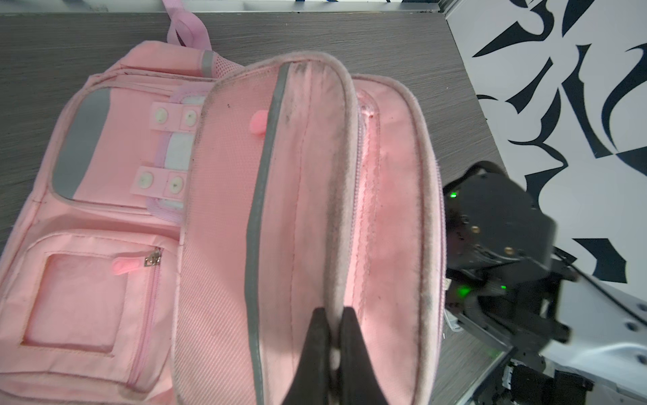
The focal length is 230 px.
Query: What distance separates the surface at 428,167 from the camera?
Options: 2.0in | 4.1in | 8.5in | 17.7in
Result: 4.1in
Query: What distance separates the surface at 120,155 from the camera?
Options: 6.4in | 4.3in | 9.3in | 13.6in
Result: 9.3in
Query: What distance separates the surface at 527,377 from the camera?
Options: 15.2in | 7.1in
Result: 15.2in
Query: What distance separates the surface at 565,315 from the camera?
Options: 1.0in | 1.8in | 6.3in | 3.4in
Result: 6.3in
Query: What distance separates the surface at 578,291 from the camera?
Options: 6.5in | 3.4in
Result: 6.5in
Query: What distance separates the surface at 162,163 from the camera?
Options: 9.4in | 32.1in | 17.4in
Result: 9.4in
